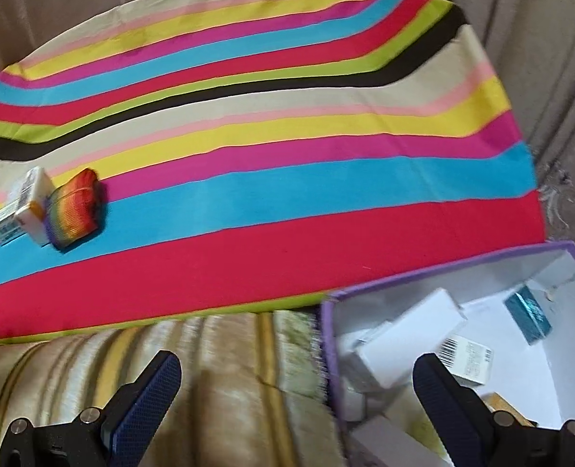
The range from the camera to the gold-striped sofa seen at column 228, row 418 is 10.7 centimetres.
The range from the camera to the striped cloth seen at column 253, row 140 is 29.6 centimetres.
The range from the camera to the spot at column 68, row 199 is 21.4 centimetres.
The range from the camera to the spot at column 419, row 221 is 23.0 centimetres.
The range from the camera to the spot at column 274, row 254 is 21.3 centimetres.
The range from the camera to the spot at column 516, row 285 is 28.3 centimetres.
